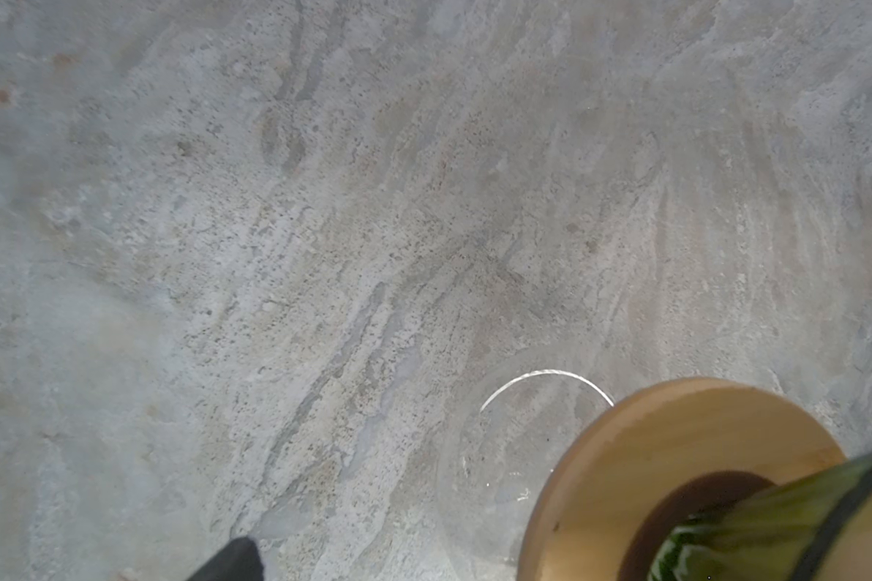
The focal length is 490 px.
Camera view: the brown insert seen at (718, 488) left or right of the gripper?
Right!
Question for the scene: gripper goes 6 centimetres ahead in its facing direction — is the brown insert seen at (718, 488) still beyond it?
no
